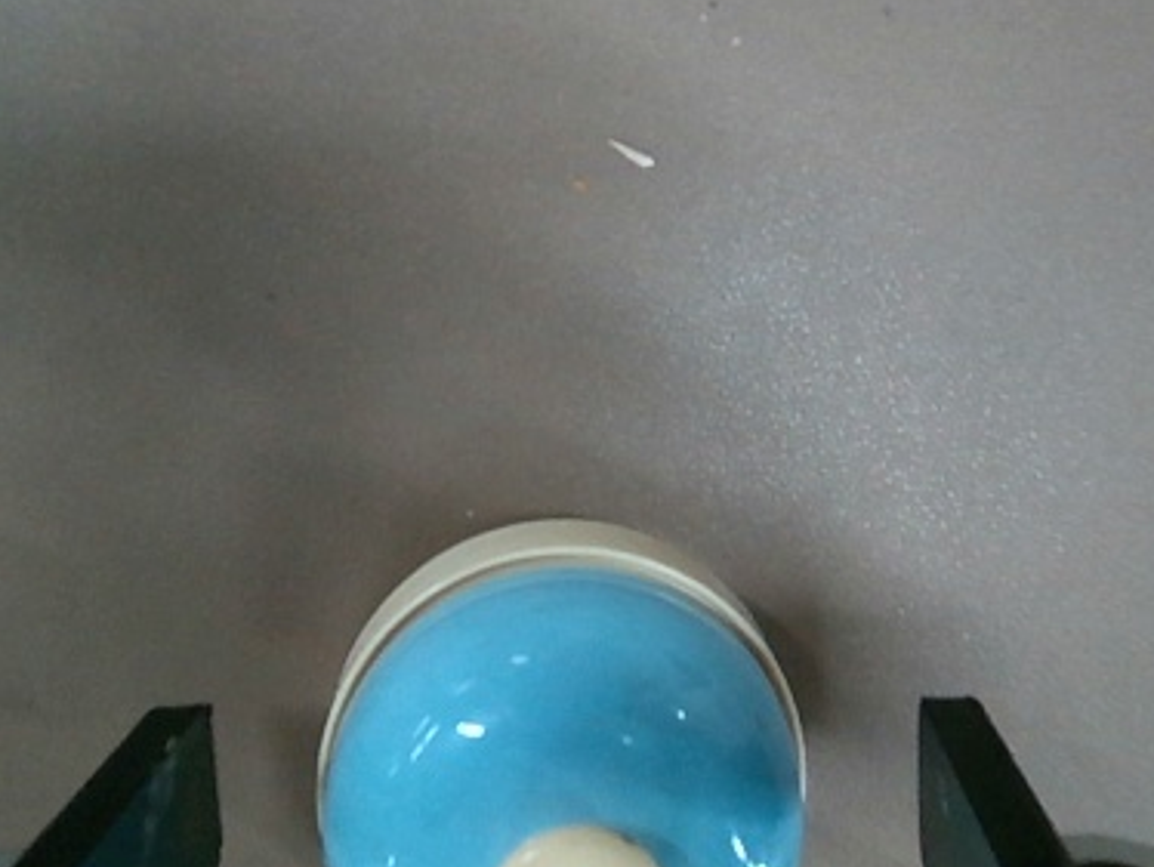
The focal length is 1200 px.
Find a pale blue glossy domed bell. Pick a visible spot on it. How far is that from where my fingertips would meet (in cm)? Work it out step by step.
Where the fingertips would meet: at (567, 723), depth ≈ 16.4 cm
Pale blue glossy domed bell: at (566, 748), depth ≈ 12.9 cm
Forward = object depth - fingertip depth = 12.9 - 16.4 = -3.5 cm
Right of the fingertips ≈ 0.2 cm
Down from the fingertips ≈ -1.0 cm
Straight-line distance = √(forward² + right² + down²) = √((-3.5)² + 0.2² + (-1.0)²) = 3.6 cm
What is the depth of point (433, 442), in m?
0.16
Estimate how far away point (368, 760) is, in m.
0.14
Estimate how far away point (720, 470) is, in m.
0.16
